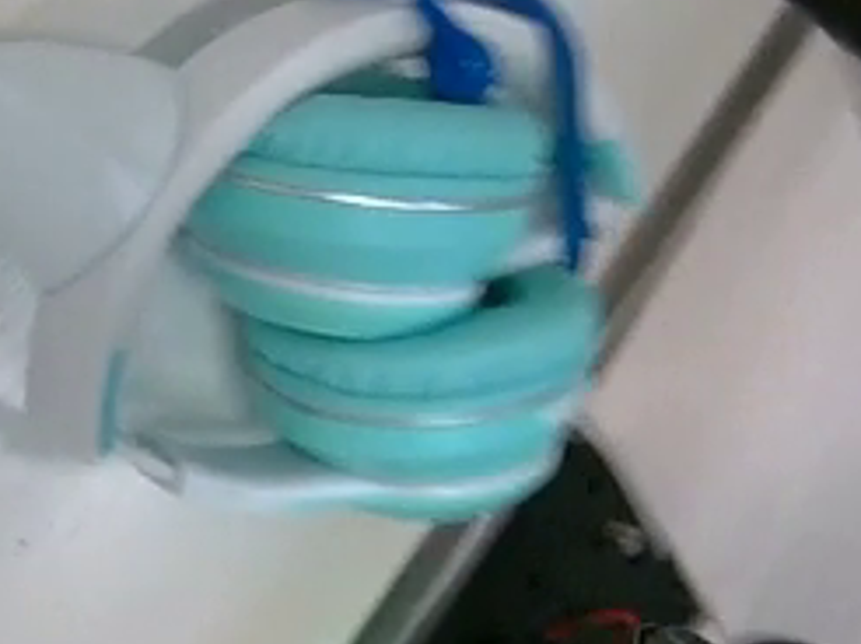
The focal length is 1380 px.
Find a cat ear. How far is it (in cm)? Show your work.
Position in the image: (68, 127)
Opposite edges: (50, 44), (110, 245)
Apparent span = √((110 - 50)² + (245 - 44)²) = 210 px
Real span ≈ 4.3 cm
Depth = focal length · real span / apparent span = 1380 · 4.3 / 210 = 28.3 cm
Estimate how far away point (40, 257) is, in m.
0.295
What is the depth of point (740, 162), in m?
0.483
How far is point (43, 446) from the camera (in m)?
0.321
